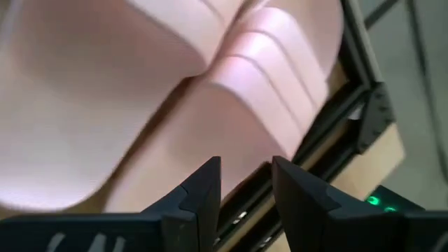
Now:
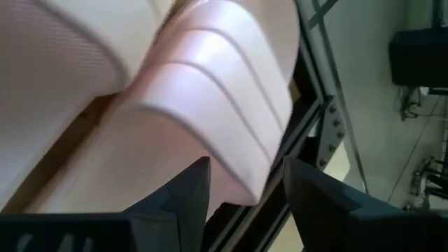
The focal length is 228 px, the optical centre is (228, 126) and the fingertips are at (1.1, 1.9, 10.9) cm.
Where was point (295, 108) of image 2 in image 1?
[339, 92]
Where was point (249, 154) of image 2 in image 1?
[284, 124]
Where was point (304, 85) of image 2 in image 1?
[350, 72]
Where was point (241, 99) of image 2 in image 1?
[279, 82]
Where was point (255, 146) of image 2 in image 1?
[290, 119]
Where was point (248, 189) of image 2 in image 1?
[282, 151]
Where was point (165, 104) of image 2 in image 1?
[224, 85]
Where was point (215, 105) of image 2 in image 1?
[260, 86]
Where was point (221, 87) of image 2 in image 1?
[264, 74]
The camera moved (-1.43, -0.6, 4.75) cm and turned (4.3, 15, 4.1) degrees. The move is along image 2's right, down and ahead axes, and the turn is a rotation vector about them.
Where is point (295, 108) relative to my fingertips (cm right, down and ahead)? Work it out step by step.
In image 1: (339, 92)
Lens distortion: small
Corrected for the turn = (339, 92) rotated by (-4.3, -15, -4.1) degrees = (270, 106)
Disparity in x = 270 − 295 = -25 px
Pixels from centre = 270 − 228 = 42 px
Depth = (focal length × move right − pixels from centre × move ahead) ÷ disparity = (228 × (-1.43) − 42 × 4.75) ÷ (-25) = (-326.04 − 199.5) ÷ (-25) = -525.54 ÷ (-25) = 21.0 cm
Right of the camera = (x − centre x) × depth ÷ focal length = (295 − 228) × 21.0 ÷ 228 = 6.2 cm
Down from the camera = (y − centre y) × depth ÷ focal length = (108 − 126) × 21.0 ÷ 228 = -1.7 cm
Offset = (right, down, depth) − fingertips = (6.2, -1.7, 21.0) − (1.1, 1.9, 10.9) = (5.1, -3.6, 10.1) cm
Between the fingers? no
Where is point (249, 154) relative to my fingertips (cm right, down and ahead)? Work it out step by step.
In image 1: (284, 124)
Lens distortion: small
Corrected for the turn = (284, 124) rotated by (-4.3, -15, -4.1) degrees = (224, 139)
Disparity in x = 224 − 249 = -25 px
Pixels from centre = 224 − 228 = -4 px
Depth = (focal length × move right − pixels from centre × move ahead) ÷ disparity = (228 × (-1.43) − (-4) × 4.75) ÷ (-25) = (-326.04 − (-19)) ÷ (-25) = -307.04 ÷ (-25) = 12.3 cm
Right of the camera = (x − centre x) × depth ÷ focal length = (249 − 228) × 12.3 ÷ 228 = 1.1 cm
Down from the camera = (y − centre y) × depth ÷ focal length = (154 − 126) × 12.3 ÷ 228 = 1.5 cm
Offset = (right, down, depth) − fingertips = (1.1, 1.5, 12.3) − (1.1, 1.9, 10.9) = (0.0, -0.4, 1.4) cm
Between the fingers? maybe
